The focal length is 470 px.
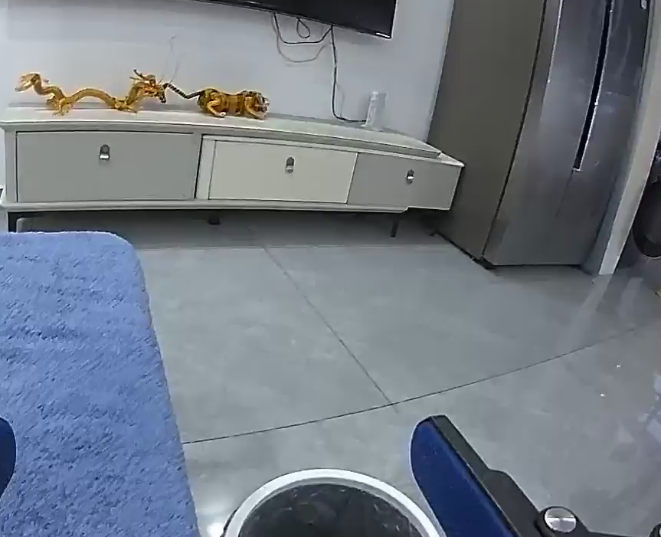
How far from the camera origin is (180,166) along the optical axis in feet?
4.667

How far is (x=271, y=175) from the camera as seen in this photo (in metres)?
1.608

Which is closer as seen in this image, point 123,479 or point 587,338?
point 123,479

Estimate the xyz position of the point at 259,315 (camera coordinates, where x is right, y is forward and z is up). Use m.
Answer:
(-0.192, 1.265, -0.129)

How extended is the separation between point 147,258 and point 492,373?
1.103 m

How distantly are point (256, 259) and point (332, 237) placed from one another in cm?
41.7

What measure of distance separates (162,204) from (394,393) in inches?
36.64

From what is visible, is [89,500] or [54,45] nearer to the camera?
[89,500]

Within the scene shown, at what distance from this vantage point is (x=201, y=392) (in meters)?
0.941

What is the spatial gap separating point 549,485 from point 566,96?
1.509 m

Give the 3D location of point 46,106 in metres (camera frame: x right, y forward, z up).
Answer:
(-0.886, 1.257, 0.544)

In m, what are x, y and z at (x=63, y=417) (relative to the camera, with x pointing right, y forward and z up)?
(-0.155, 0.237, -0.090)

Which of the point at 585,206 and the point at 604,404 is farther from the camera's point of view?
the point at 585,206

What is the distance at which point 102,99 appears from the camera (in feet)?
4.381

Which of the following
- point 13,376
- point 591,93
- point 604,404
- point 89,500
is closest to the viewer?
point 89,500

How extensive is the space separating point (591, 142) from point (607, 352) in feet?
3.146

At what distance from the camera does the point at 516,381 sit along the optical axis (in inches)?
51.37

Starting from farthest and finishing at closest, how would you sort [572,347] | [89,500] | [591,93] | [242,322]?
1. [591,93]
2. [572,347]
3. [242,322]
4. [89,500]

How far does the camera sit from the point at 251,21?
156.7 cm

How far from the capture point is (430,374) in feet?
4.011

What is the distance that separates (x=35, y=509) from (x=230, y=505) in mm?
602

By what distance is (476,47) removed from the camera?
1.890 m

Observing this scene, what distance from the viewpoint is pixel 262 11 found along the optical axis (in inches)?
60.48
